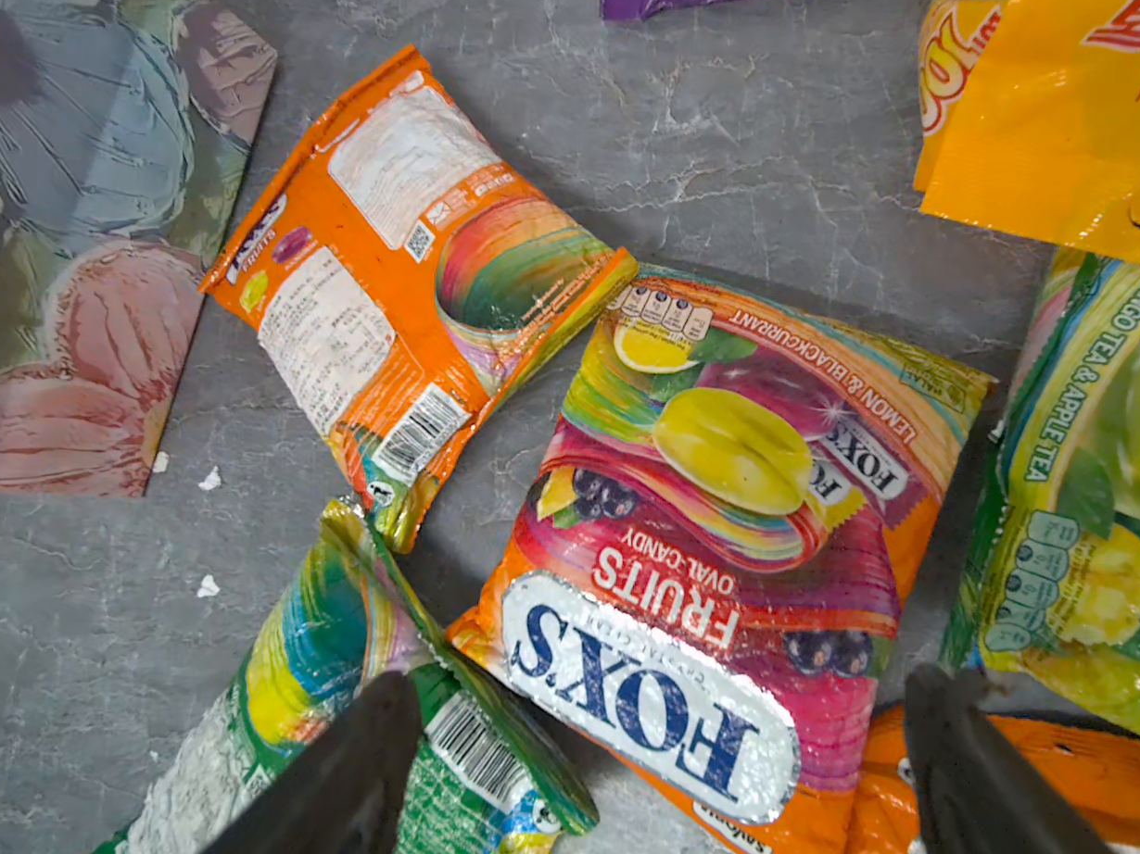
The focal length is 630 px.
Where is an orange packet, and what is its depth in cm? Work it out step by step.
Pixel: (411, 277)
Endpoints: (297, 402), (516, 174)
Apparent size = √((516 − 297)² + (402 − 174)²) = 316 px
True size ≈ 11.7 cm
Depth = focal length × true size ÷ apparent size = 630 × 11.7 ÷ 316 = 23.3 cm
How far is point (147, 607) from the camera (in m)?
0.261
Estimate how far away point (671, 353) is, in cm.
20.9
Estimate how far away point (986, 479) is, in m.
0.192
